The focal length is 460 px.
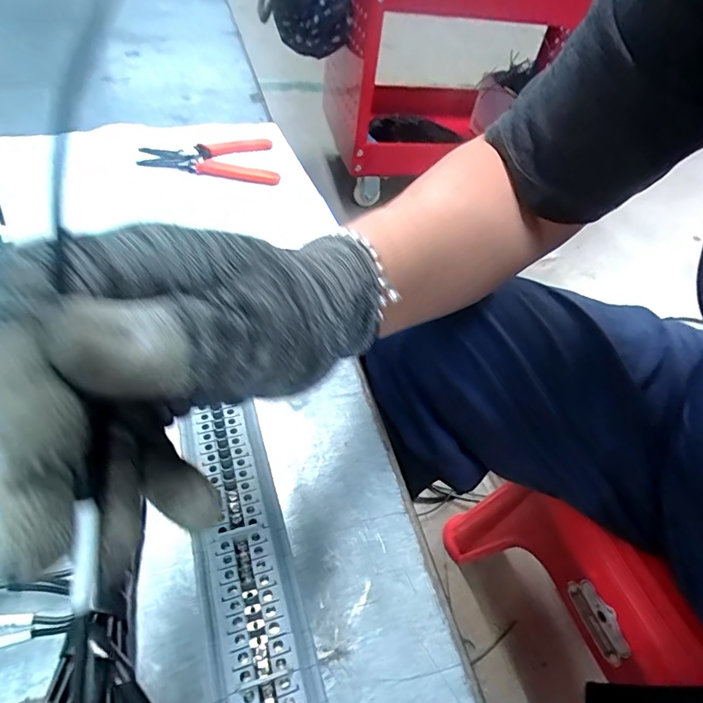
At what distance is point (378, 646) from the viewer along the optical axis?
223 millimetres

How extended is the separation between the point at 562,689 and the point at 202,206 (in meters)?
0.772

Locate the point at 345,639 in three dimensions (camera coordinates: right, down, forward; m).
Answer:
(-0.003, 0.140, 0.224)

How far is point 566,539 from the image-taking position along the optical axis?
457 mm

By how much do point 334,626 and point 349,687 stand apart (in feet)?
0.082

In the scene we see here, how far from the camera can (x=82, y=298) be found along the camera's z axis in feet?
0.352

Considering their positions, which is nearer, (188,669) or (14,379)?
(14,379)

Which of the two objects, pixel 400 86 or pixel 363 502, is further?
pixel 400 86

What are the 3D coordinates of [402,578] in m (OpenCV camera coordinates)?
(0.027, 0.122, 0.246)

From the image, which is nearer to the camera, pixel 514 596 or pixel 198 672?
pixel 198 672

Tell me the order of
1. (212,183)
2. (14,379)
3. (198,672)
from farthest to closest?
(212,183) → (198,672) → (14,379)

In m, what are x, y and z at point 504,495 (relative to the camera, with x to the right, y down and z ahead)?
(0.192, 0.180, 0.575)

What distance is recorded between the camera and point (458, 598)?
25.92 inches

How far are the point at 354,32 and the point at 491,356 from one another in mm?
1131

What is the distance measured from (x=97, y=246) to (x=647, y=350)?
383 millimetres

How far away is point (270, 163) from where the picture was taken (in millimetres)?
586

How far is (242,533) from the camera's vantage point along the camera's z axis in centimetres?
20.4

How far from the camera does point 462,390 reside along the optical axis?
35.9cm

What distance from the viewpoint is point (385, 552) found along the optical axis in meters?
0.255

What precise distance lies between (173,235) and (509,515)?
54.5 cm

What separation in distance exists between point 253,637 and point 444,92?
7.301 ft

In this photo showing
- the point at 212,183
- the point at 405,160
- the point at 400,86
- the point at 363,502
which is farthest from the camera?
the point at 400,86

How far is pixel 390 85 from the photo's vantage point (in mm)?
1764
